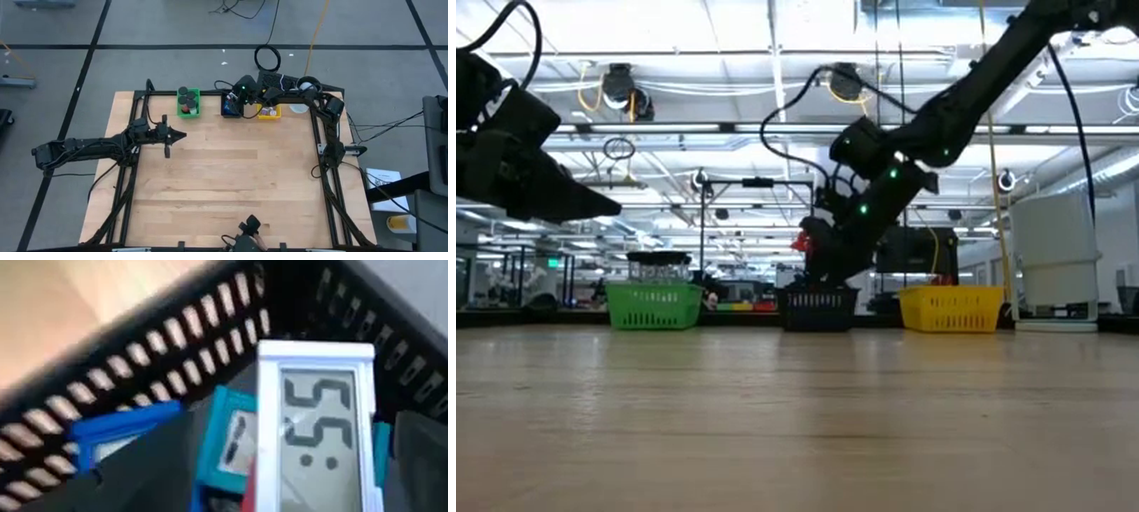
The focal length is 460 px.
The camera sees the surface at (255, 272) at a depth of 0.151 m.
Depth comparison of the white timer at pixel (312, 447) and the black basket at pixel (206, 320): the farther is the black basket.
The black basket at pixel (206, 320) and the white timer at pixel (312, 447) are 0.054 m apart.
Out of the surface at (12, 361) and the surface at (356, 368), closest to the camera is the surface at (356, 368).
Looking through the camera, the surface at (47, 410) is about 0.139 m away.
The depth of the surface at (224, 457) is 0.147 m.
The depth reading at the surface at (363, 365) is 0.136 m.
